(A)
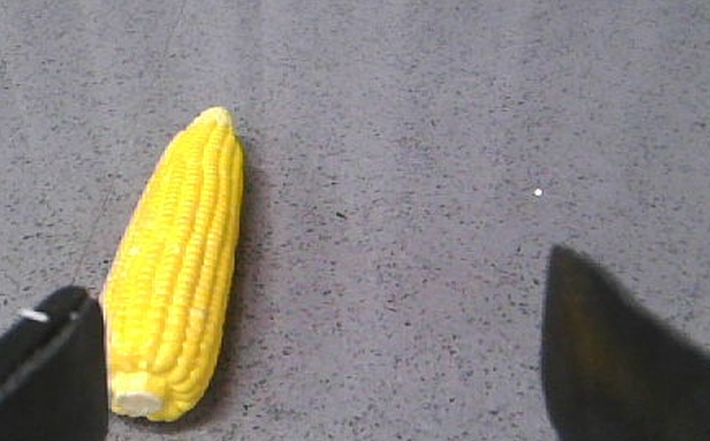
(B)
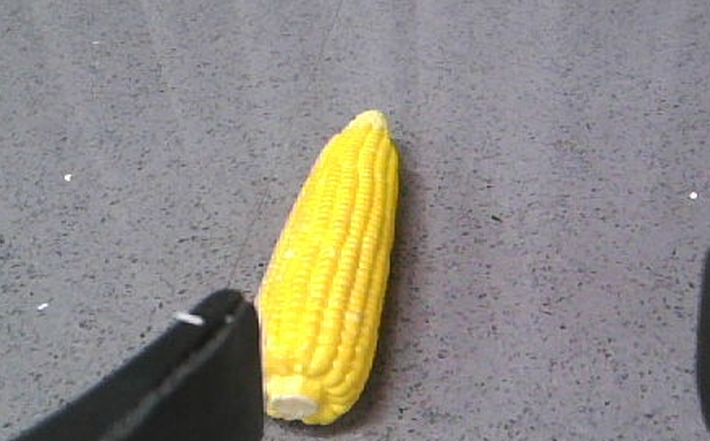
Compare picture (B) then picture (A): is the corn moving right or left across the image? Left
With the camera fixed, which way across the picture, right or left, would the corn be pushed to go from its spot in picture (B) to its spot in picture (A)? Left
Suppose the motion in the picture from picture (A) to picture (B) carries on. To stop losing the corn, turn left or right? Right
